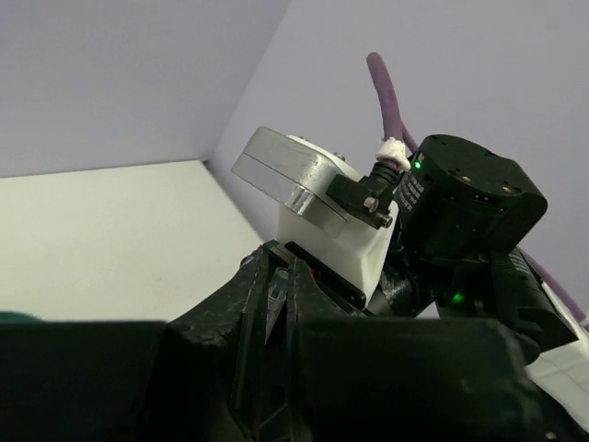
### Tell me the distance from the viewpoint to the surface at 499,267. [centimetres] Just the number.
21.9

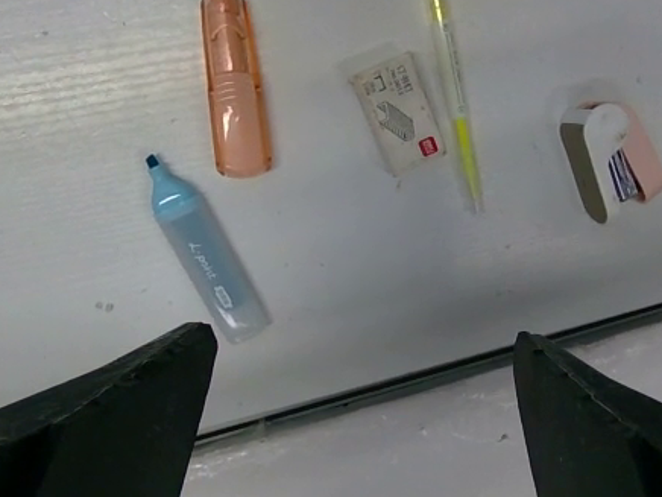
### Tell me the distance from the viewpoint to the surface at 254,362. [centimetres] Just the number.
33.2

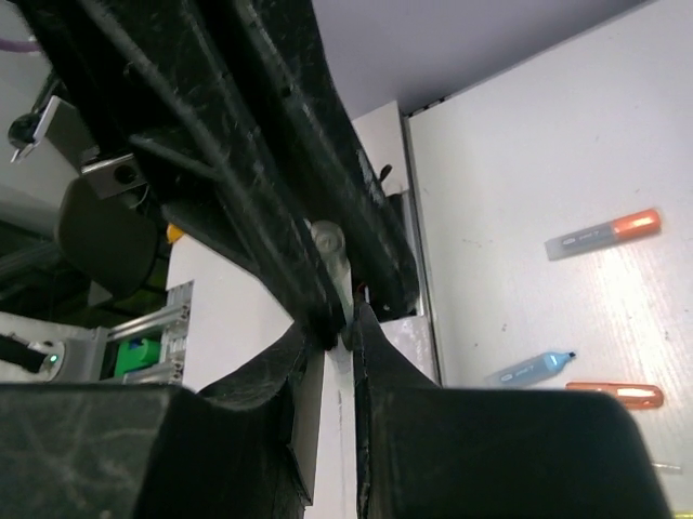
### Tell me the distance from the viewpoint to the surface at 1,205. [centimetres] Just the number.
230.9

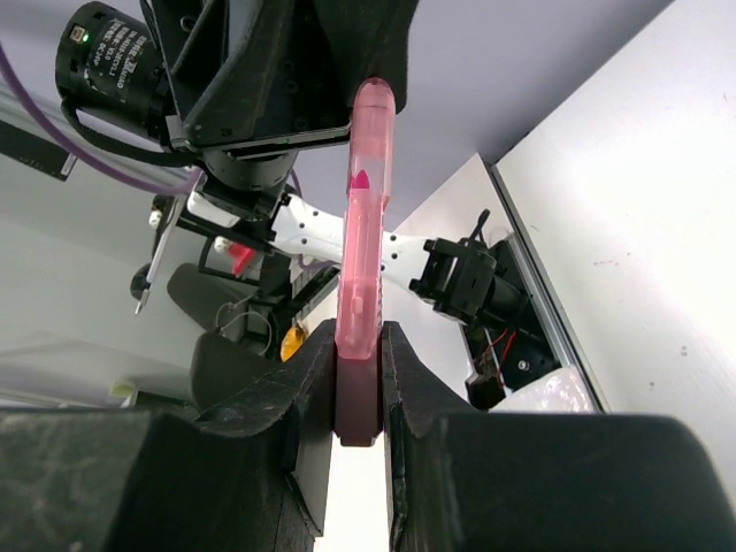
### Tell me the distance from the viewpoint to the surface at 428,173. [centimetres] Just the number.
77.0

